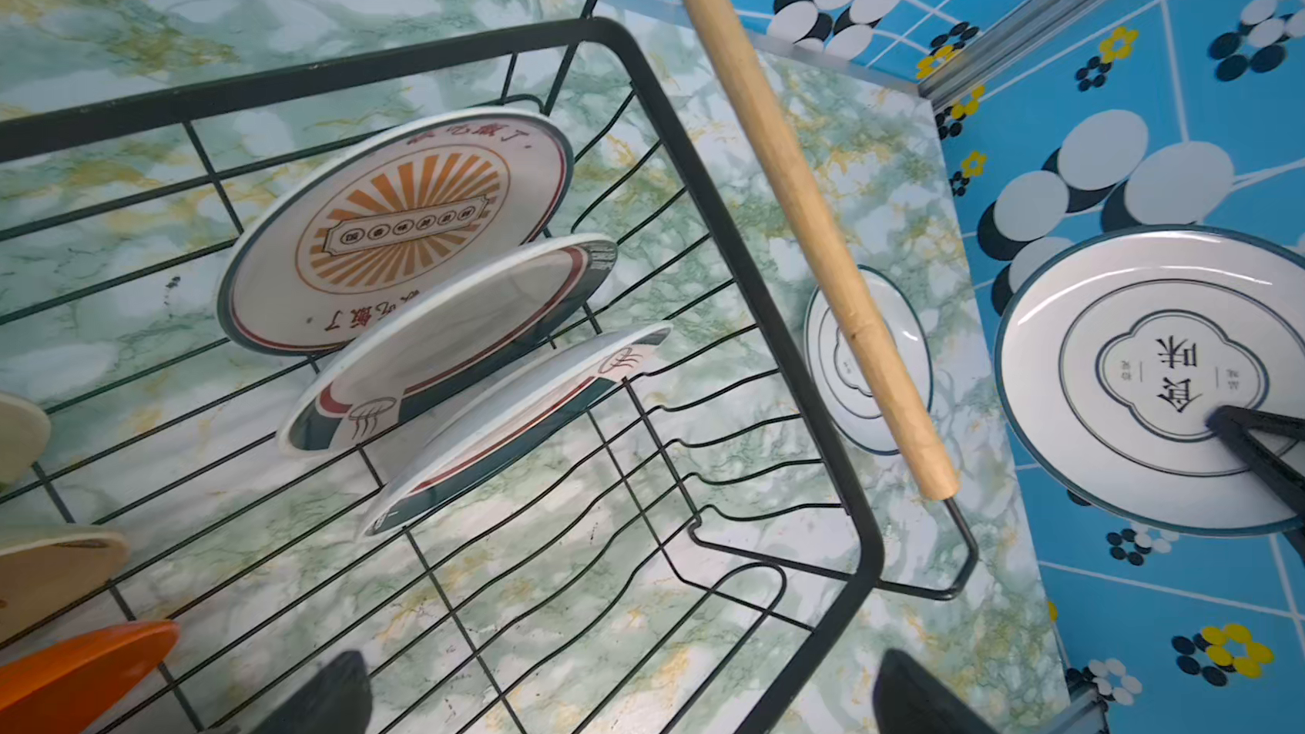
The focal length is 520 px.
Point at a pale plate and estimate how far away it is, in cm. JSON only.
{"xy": [553, 386], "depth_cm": 19.3}
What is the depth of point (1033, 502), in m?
0.646
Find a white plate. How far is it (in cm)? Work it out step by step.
Location: (1165, 325)
Edge pixels: (1136, 519), (1181, 227)
Apparent size = sqrt((1181 - 1136)^2 + (519 - 227)^2) = 295 px
Physical size: about 17.0 cm
Depth = focal length * physical size / apparent size = 520 * 17.0 / 295 = 30.0 cm
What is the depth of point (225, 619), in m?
0.270
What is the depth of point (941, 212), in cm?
64.6
